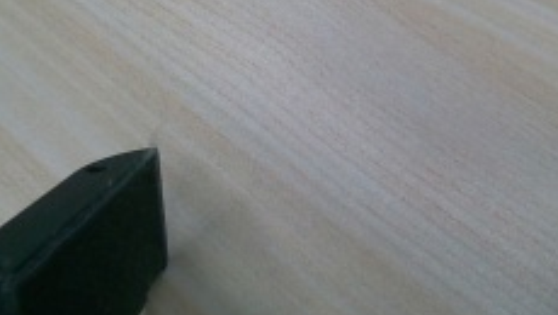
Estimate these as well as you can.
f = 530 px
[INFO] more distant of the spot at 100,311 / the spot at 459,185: The spot at 459,185.
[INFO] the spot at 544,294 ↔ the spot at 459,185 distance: 1 inch.
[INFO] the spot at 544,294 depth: 4 inches.
